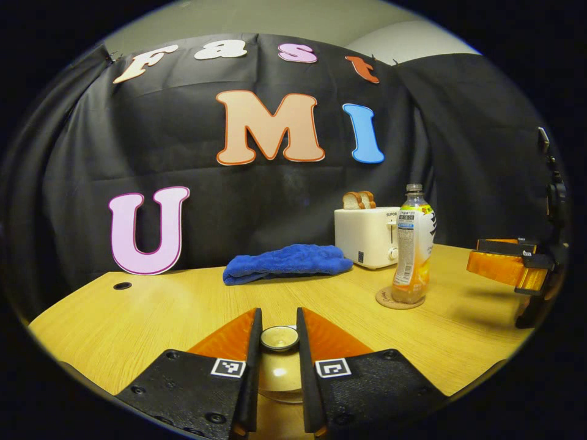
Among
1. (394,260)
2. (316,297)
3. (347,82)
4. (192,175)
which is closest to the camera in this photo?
(316,297)

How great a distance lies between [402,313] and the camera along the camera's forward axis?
0.745 feet

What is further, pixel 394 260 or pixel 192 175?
pixel 192 175

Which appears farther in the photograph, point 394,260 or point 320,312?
point 394,260

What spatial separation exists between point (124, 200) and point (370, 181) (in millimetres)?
874

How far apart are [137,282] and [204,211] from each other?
1.048 feet

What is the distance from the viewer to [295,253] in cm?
48.5

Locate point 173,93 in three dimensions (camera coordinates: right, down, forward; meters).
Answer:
(-0.425, -0.533, 0.469)

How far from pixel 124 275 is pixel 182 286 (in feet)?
0.825

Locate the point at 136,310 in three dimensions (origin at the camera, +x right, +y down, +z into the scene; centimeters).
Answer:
(-29.2, 19.4, 24.1)

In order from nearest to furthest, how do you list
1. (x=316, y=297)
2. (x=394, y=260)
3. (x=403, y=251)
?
1. (x=403, y=251)
2. (x=316, y=297)
3. (x=394, y=260)

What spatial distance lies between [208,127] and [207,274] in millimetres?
522

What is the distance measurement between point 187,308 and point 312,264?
0.943ft

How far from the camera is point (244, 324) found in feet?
0.368

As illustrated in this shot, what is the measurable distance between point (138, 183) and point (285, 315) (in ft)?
1.984

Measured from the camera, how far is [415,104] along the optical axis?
2.240 ft

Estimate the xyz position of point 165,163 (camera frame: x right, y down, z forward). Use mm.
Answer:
(-400, -207, 498)

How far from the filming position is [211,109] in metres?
0.523

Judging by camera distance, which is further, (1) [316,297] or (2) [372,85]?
(2) [372,85]

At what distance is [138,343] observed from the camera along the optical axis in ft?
0.489

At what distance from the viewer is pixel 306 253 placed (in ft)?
1.586

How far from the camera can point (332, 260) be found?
0.464 metres

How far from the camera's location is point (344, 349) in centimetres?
8.0
